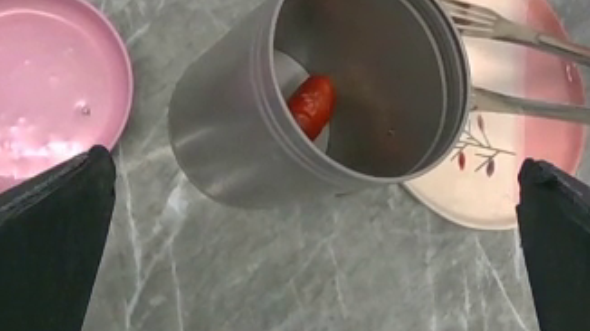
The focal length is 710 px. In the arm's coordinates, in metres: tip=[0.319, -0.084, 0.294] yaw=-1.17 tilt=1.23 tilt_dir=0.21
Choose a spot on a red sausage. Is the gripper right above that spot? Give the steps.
Red sausage: at (314, 102)
Spot straight below the gripper: (93, 251)
Offset right in the image ≈ 0.114 m
Offset up in the image ≈ 0.093 m
Image right, in the arm's axes = (cos(yaw), sin(yaw)) = (cos(-1.17), sin(-1.17)) = (0.390, -0.921)
Image up, in the arm's axes = (-sin(yaw), cos(yaw)) = (0.921, 0.390)
Move = offset right × image right + offset up × image up = 0.114 × (0.390, -0.921) + 0.093 × (0.921, 0.390) = (0.130, -0.069) m
Goal = tip + move = (0.319, -0.084) + (0.130, -0.069) = (0.449, -0.153) m
Distance to move = √(0.130² + (-0.069)²) = 0.147 m
Lined up (within 0.02 m)? 0.147 ≥ 0.02, so no
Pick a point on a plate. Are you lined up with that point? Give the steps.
Plate: at (15, 78)
Spot straight below the gripper: (93, 251)
Offset right in the image ≈ -0.053 m
Offset up in the image ≈ 0.088 m
Image right, in the arm's axes = (cos(yaw), sin(yaw)) = (cos(-1.17), sin(-1.17)) = (0.390, -0.921)
Image up, in the arm's axes = (-sin(yaw), cos(yaw)) = (0.921, 0.390)
Move = offset right × image right + offset up × image up = -0.053 × (0.390, -0.921) + 0.088 × (0.921, 0.390) = (0.060, 0.083) m
Goal = tip + move = (0.319, -0.084) + (0.060, 0.083) = (0.379, -0.001) m
Distance to move = √(0.060² + 0.083²) = 0.102 m
Lined up (within 0.02 m)? 0.102 ≥ 0.02, so no
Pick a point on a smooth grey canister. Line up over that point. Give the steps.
Smooth grey canister: at (362, 24)
Spot straight below the gripper: (93, 251)
Offset right in the image ≈ 0.109 m
Offset up in the image ≈ 0.118 m
Image right, in the arm's axes = (cos(yaw), sin(yaw)) = (cos(-1.17), sin(-1.17)) = (0.390, -0.921)
Image up, in the arm's axes = (-sin(yaw), cos(yaw)) = (0.921, 0.390)
Move = offset right × image right + offset up × image up = 0.109 × (0.390, -0.921) + 0.118 × (0.921, 0.390) = (0.151, -0.054) m
Goal = tip + move = (0.319, -0.084) + (0.151, -0.054) = (0.470, -0.138) m
Distance to move = √(0.151² + (-0.054)²) = 0.160 m
Lined up already (within 0.02 m)? 0.160 ≥ 0.02, so no
